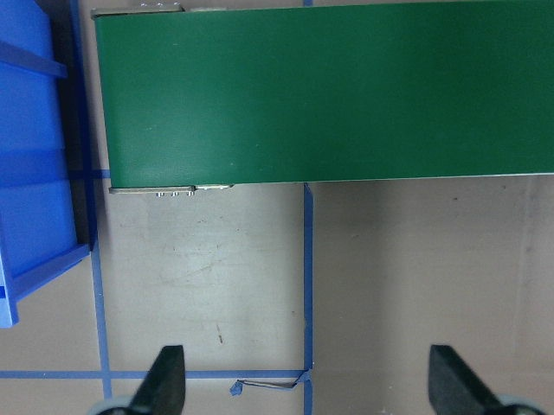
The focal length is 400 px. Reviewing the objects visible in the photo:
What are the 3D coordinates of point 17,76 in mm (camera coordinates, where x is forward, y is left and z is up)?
(350, 229, 116)

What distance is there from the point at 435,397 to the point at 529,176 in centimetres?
38.2

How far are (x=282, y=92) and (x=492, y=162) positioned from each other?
7.90 inches

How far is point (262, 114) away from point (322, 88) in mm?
58

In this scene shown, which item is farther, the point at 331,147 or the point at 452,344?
the point at 452,344

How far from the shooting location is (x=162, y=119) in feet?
1.186

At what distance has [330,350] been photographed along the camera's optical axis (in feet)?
1.546

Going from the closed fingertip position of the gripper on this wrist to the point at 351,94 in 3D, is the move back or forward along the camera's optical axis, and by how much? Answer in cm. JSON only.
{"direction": "forward", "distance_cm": 19.8}

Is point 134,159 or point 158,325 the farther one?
point 158,325

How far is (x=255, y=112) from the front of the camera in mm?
361

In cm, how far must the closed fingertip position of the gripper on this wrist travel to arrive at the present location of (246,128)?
24.5

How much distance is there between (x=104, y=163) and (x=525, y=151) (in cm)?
42.0

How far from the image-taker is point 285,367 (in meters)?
0.475

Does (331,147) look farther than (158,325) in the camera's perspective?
No

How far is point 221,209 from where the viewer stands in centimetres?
44.5

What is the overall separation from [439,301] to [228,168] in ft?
0.941

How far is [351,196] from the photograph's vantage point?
44.1cm

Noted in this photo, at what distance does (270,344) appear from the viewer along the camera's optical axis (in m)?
0.471

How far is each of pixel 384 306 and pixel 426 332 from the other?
5.9cm

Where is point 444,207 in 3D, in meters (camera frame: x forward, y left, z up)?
(0.442, -0.182, 0.001)

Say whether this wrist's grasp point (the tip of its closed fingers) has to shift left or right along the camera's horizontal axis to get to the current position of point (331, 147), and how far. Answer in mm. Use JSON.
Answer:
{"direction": "right", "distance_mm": 35}

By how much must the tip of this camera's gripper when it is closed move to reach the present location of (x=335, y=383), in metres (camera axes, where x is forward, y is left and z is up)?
(0.318, -0.054, -0.150)

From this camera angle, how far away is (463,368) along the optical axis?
4.92 inches

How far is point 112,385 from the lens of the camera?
48.1 cm

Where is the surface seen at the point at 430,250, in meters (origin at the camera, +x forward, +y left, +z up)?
(0.450, -0.170, -0.046)
